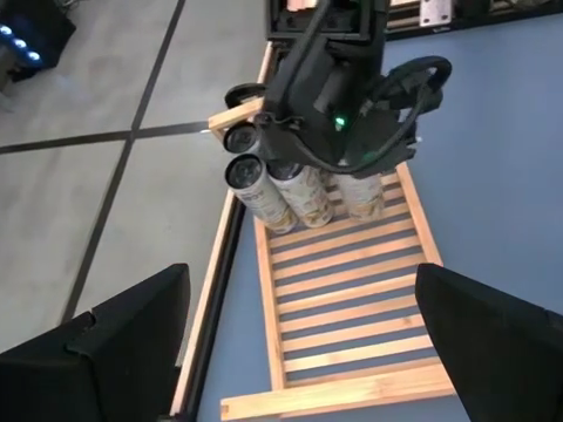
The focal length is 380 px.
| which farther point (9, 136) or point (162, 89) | point (9, 136) |
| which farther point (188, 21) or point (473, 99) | point (188, 21) |
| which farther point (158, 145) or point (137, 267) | point (158, 145) |
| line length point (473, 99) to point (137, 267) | 1.64m |
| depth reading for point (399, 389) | 0.32m |
